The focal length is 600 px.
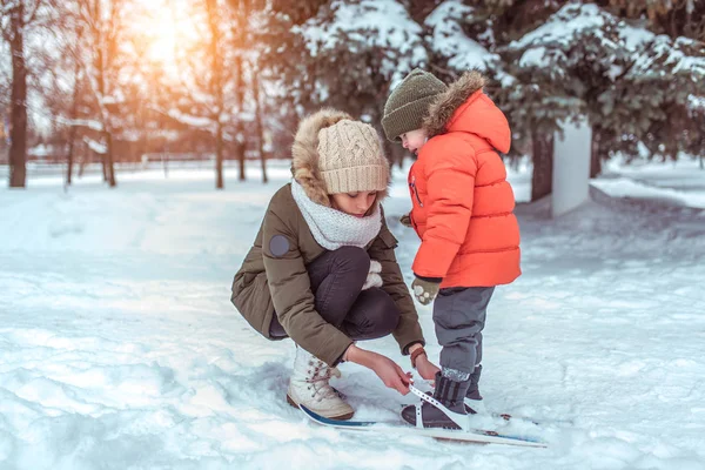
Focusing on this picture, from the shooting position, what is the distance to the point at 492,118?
7.77 feet

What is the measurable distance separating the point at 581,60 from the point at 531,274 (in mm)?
2430

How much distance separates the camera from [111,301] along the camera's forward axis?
424cm

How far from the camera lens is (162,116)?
20.2m

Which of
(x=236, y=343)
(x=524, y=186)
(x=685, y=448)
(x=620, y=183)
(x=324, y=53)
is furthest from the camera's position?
(x=524, y=186)

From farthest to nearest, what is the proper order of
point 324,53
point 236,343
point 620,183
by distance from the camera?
point 620,183
point 324,53
point 236,343

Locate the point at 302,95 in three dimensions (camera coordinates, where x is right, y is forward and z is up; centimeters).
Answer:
(-60, 718, 168)

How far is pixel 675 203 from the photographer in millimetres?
10828

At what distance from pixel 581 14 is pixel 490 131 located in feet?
14.3

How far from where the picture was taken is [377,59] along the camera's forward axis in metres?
6.41

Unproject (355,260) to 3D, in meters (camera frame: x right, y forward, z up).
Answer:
(0.01, 2.32, -0.10)

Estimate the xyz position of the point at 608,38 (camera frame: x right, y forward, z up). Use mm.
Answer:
(2514, 5863, 1936)

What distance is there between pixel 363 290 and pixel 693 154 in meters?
9.92

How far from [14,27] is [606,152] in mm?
12501

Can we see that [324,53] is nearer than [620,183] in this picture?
Yes

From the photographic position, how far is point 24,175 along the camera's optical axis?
13461 millimetres

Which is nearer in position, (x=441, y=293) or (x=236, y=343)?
(x=441, y=293)

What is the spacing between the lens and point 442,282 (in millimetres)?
2303

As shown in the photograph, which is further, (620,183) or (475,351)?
(620,183)

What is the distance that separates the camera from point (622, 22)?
586cm

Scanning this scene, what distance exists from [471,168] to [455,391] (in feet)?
2.82

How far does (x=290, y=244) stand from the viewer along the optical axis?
228 cm

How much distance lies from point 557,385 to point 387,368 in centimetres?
104
